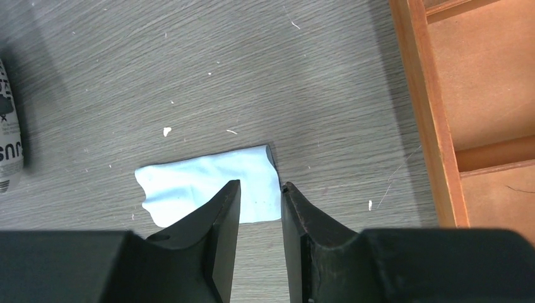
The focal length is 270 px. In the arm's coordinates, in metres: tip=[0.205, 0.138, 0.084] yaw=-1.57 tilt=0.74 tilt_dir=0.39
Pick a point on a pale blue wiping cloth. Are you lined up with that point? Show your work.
Pale blue wiping cloth: pixel (181, 184)
Where the gripper would land if lowered straight down: (290, 160)
Error right in the picture ≈ -0.101 m
Error up in the picture ≈ -0.029 m
Picture right, in the arm's axes = (cos(yaw), sin(yaw)) = (cos(-1.57), sin(-1.57)) = (0.001, -1.000)
Picture up, in the arm's axes = (-sin(yaw), cos(yaw)) = (1.000, 0.001)
Move = error right * picture right + error up * picture up = -0.101 * (0.001, -1.000) + (-0.029) * (1.000, 0.001) = (-0.029, 0.101) m
New position = tip + move = (0.205, 0.138) + (-0.029, 0.101) = (0.176, 0.239) m
Distance to move = sqrt((-0.029)^2 + 0.101^2) = 0.105 m
Lined up (within 0.02 m)? 0.105 >= 0.02, so no
